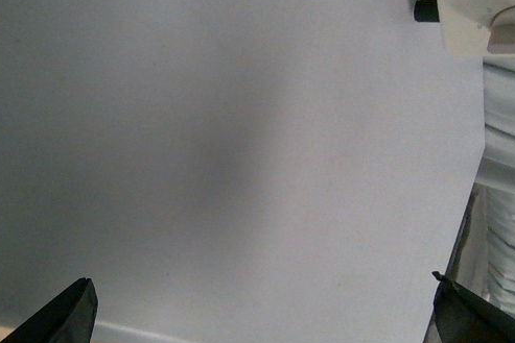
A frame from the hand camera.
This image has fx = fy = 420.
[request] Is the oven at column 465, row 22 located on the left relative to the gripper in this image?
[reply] No.
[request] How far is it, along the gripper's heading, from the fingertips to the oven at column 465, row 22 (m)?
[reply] About 0.240 m.
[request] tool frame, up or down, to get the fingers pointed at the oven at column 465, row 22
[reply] Up.
